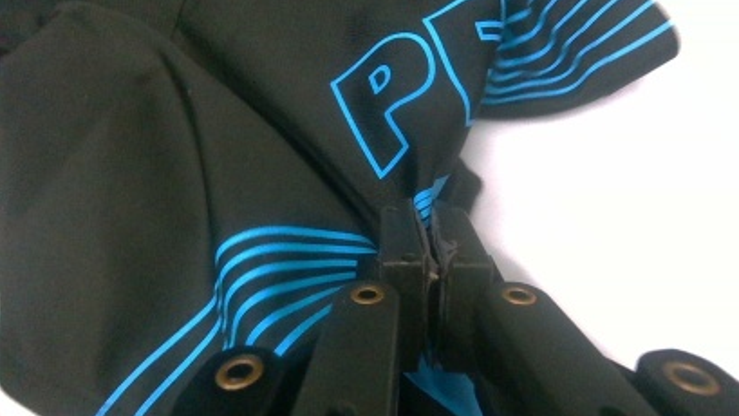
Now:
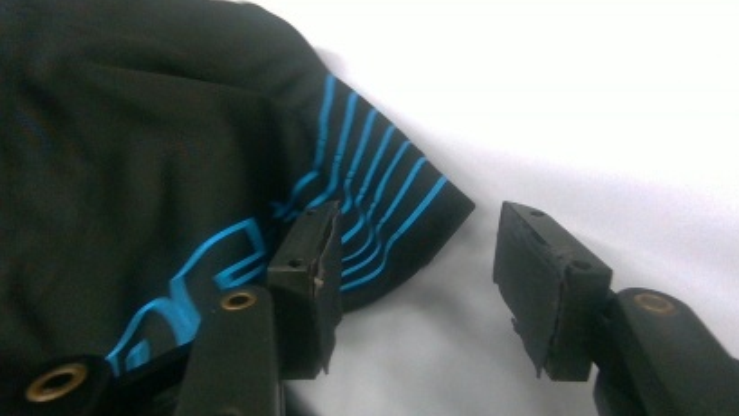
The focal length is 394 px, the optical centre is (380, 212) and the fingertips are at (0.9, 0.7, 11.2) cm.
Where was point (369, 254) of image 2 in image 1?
[560, 72]
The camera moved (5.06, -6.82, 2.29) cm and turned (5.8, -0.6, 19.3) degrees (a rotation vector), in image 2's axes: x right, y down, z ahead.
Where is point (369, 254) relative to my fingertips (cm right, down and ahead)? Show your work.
Same point in image 1: (560, 72)
Lens distortion: small
Without the rotation = (560, 72) rotated by (-5.8, 0.6, -19.3) degrees = (510, 64)
Disparity in y = 64 - 254 = -190 px
Pixels from centre = 64 - 212 = -148 px
Depth = (focal length * move down - pixels from centre * move ahead) / disparity = (394 * (-6.82) - (-148) * 2.29) / (-190) = (-2687.08 - (-338.92)) / (-190) = -2348.16 / (-190) = 12.4 cm
Right of the camera = (x - centre x) * depth / focal length = (369 - 380) * 12.4 / 394 = -0.3 cm
Down from the camera = (y - centre y) * depth / focal length = (254 - 212) * 12.4 / 394 = 1.3 cm
Offset = (right, down, depth) - fingertips = (-0.3, 1.3, 12.4) - (0.9, 0.7, 11.2) = (-1.2, 0.6, 1.2) cm
Between the fingers? maybe
